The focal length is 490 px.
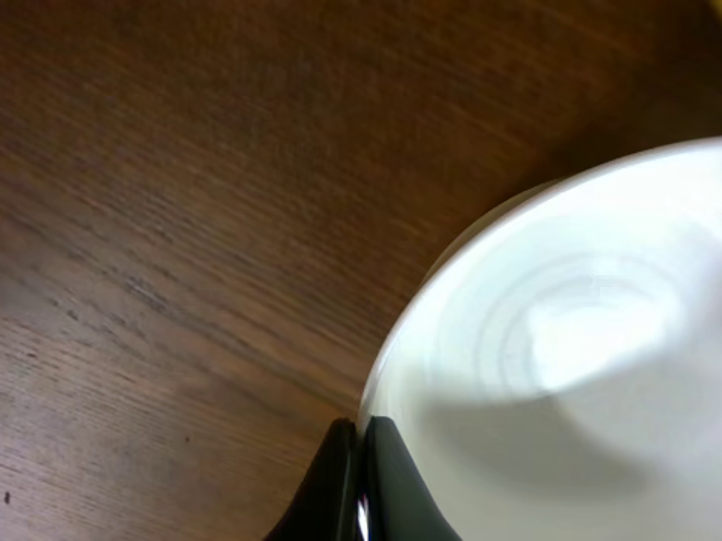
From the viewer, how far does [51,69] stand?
11.9 centimetres

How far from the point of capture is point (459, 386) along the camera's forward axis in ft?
0.44

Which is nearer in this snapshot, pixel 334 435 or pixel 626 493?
pixel 334 435

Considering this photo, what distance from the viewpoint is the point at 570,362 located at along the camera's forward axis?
5.26 inches

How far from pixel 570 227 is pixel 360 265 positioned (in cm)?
5.3

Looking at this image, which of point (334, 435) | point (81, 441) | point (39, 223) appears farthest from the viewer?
point (81, 441)

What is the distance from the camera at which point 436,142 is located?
11.8 cm

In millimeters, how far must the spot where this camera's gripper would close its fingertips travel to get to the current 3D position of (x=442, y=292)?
47

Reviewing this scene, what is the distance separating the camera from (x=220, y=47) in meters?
0.12

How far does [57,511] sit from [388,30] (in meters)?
0.18

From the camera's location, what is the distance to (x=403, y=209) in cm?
12.4

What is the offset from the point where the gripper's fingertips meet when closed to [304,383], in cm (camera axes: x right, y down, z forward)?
(-1.7, -0.1, 4.8)

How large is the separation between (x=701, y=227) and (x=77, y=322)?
16.9cm

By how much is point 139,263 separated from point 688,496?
0.545 feet

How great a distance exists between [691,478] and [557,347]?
0.06m

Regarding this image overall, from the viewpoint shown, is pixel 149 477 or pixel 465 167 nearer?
pixel 465 167

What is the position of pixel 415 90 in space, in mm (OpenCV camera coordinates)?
(13, -42, 115)

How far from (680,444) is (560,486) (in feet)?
0.12

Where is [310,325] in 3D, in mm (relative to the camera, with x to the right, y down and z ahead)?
(-14, 15, 137)

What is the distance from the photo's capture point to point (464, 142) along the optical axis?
118 mm

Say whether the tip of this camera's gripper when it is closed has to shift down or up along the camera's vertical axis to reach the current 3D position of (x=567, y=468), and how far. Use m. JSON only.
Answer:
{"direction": "down", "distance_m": 0.023}

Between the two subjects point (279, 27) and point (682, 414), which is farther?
point (682, 414)

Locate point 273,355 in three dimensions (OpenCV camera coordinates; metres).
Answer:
(-0.025, 0.024, 0.141)

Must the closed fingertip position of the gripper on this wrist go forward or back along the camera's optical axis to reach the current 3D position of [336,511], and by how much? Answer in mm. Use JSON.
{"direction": "back", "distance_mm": 34}

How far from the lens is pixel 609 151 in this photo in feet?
0.38

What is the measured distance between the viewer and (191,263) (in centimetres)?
13.3

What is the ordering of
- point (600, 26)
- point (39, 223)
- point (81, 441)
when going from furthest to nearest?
1. point (81, 441)
2. point (39, 223)
3. point (600, 26)
